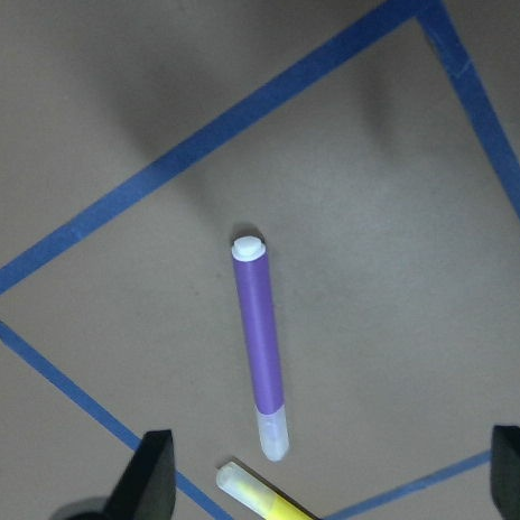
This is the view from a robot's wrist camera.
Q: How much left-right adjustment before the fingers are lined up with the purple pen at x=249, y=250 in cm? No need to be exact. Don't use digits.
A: Left by three centimetres.
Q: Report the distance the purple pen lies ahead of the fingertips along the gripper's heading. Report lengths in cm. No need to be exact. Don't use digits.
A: Seven centimetres.
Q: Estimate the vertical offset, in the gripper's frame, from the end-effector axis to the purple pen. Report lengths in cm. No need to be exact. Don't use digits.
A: Up by five centimetres.
